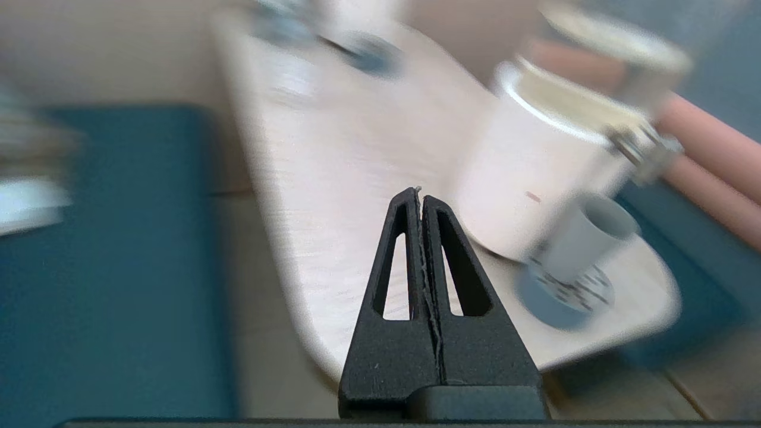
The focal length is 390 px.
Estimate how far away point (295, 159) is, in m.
0.72
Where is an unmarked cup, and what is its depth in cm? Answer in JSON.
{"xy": [593, 227], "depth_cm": 46.7}
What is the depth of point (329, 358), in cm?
44.6
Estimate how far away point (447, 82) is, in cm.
111.7
